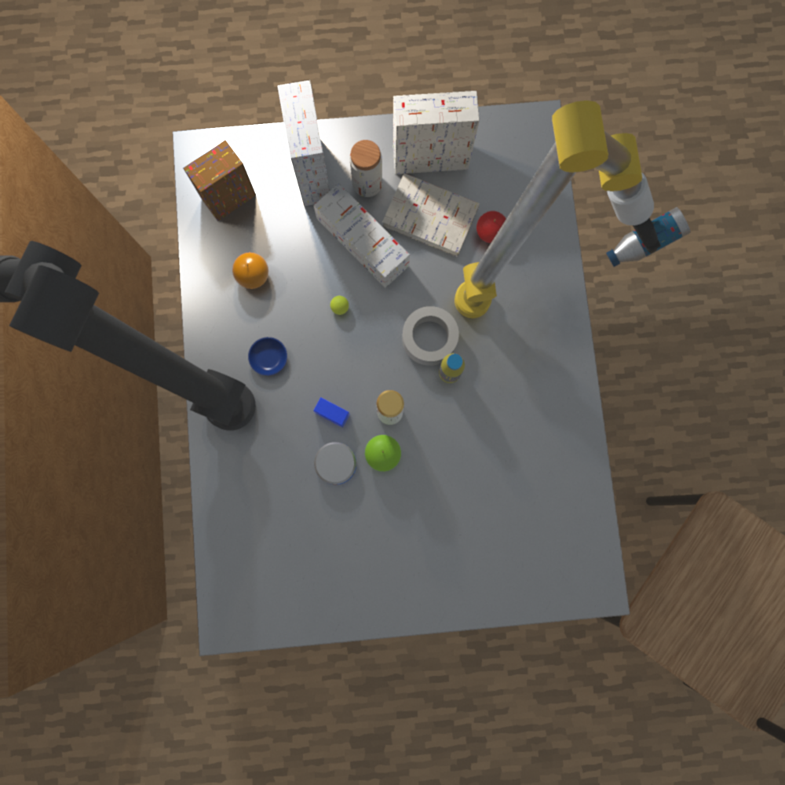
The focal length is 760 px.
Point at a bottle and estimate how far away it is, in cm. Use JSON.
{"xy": [451, 368], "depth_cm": 148.6}
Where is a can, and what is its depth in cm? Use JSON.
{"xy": [390, 407], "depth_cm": 145.4}
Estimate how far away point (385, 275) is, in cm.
155.6
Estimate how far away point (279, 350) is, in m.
1.60
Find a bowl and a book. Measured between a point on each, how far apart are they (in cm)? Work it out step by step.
Bowl: at (267, 355), depth ≈ 160.1 cm
Book: at (430, 214), depth ≈ 162.8 cm
Gap across the image ≈ 45.9 cm
Depth gap = 162.8 − 160.1 = 2.7 cm
Total distance = √(gap across the image² + depth gap²) = √(45.9² + 2.7²) = 46.0 cm
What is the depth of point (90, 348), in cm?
104.7
